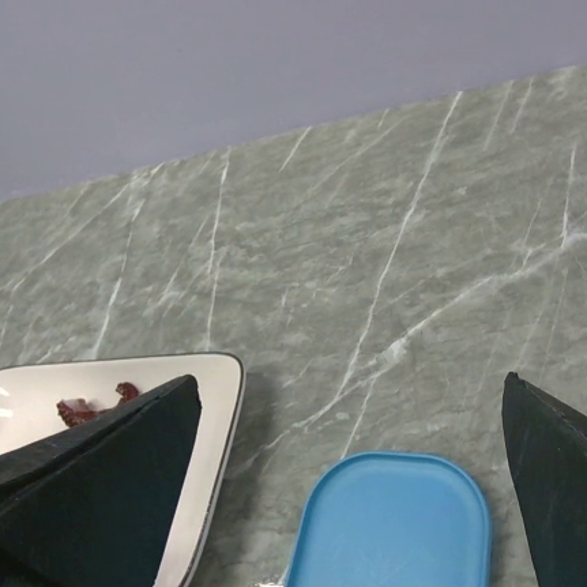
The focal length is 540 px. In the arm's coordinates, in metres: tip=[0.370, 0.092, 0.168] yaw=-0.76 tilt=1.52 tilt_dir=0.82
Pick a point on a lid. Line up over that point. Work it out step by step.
Lid: pixel (390, 545)
Where the gripper would land: (460, 534)
Gap right in the image ≈ -0.037 m
Gap up in the image ≈ -0.002 m
Image right, in the arm's axes = (cos(yaw), sin(yaw)) = (cos(-0.76), sin(-0.76)) = (0.725, -0.689)
Image up, in the arm's axes = (-sin(yaw), cos(yaw)) = (0.689, 0.725)
Move = gap right × image right + gap up × image up = -0.037 × (0.725, -0.689) + (-0.002) × (0.689, 0.725) = (-0.028, 0.024) m
Target = tip + move = (0.370, 0.092) + (-0.028, 0.024) = (0.342, 0.116) m
Length of the move = √((-0.028)² + 0.024²) = 0.037 m
Lined up before the move (within 0.02 m)? 0.037 ≥ 0.02, so no
